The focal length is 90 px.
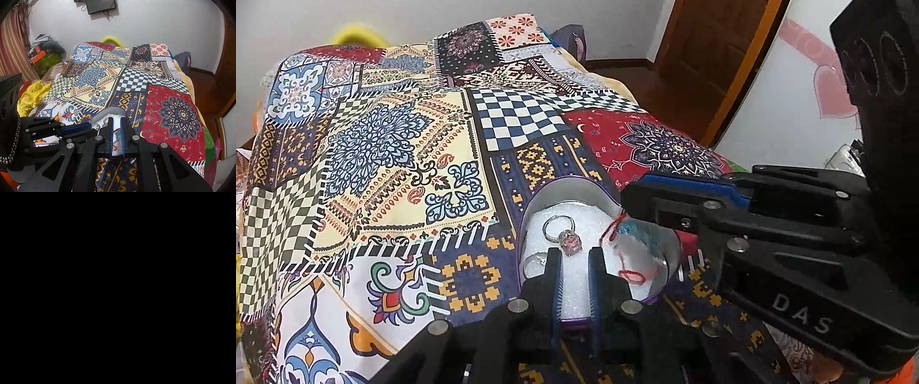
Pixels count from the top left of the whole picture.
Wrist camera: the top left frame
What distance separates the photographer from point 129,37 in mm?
1085

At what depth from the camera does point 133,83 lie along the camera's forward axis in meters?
0.269

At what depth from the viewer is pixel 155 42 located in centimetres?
104.7

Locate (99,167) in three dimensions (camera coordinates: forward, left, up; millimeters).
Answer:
(125, 27, -125)

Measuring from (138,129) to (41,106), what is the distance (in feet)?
1.379

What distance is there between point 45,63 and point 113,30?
3.989ft

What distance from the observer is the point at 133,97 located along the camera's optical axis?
0.737 feet

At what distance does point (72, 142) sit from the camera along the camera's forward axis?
96mm

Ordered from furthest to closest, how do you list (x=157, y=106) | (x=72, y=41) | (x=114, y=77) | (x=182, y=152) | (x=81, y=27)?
(x=72, y=41) > (x=81, y=27) > (x=114, y=77) > (x=157, y=106) > (x=182, y=152)

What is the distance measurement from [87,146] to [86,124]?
0.072 m

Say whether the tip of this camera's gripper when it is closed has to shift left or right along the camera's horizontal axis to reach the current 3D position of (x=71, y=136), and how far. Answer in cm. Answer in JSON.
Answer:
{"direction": "left", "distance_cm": 5.9}

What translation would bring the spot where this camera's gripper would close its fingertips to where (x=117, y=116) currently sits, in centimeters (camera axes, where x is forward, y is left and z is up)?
(4.9, -0.3, 0.0)

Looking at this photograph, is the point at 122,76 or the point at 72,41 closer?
the point at 122,76

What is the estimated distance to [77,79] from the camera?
0.341 metres

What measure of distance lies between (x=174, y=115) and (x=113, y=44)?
132.2 centimetres

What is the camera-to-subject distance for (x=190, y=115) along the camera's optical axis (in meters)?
0.154

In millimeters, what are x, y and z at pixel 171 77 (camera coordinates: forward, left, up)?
(324, -234, 85)

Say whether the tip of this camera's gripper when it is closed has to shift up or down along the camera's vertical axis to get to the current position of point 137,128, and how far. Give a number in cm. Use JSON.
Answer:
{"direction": "down", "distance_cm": 2.5}

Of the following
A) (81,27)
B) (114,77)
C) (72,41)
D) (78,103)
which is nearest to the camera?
(78,103)

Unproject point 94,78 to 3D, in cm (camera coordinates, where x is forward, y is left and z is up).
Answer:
(30.0, 6.9, 6.5)

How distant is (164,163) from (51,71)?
1.325 m

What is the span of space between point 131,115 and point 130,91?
0.075 metres

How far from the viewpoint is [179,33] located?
0.802m

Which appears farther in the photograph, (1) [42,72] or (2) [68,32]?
(1) [42,72]

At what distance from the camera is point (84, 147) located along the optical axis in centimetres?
6.8

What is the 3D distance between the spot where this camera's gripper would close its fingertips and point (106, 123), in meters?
0.049

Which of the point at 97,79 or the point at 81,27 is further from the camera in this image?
the point at 81,27
